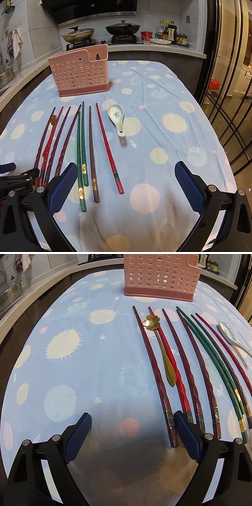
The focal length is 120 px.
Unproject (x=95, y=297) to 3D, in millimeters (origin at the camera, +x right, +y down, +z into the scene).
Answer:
(-79, -210, 243)

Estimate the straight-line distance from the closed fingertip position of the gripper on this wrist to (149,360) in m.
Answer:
0.07

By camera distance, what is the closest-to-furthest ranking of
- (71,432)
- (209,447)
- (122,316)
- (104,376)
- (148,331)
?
(209,447) → (71,432) → (104,376) → (148,331) → (122,316)

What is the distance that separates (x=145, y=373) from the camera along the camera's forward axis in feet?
0.46

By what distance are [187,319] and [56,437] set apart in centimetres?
26.2

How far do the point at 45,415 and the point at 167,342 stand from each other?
0.629 ft

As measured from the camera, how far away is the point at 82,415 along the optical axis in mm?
105

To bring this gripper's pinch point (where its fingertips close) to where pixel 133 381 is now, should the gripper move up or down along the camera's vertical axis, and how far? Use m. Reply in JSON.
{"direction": "up", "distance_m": 0.033}

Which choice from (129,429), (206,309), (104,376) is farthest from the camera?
(206,309)

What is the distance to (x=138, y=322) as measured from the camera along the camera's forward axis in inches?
7.15

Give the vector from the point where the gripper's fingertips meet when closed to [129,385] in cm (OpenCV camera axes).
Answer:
(-0.1, -2.8, 0.3)

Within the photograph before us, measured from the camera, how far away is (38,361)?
0.517 feet

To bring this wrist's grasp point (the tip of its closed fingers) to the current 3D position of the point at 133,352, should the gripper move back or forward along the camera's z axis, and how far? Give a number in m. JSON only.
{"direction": "forward", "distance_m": 0.023}

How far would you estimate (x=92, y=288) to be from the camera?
0.28 m

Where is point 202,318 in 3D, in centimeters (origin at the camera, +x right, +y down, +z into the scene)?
(16.1, -13.1, 18.9)

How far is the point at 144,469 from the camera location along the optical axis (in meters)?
0.09

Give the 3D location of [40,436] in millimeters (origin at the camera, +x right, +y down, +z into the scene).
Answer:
(-108, 69, 107)

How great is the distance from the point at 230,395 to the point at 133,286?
11.41 inches

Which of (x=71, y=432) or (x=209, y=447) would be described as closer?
(x=209, y=447)

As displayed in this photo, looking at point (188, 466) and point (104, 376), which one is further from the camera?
point (104, 376)

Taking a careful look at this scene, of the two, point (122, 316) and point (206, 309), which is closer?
point (122, 316)

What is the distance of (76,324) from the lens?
190mm

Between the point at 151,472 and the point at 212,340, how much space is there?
216 millimetres

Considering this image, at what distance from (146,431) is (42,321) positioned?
0.32m

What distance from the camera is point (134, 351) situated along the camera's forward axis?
0.507 feet

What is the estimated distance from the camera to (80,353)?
158 mm

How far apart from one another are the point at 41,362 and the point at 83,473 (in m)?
0.17
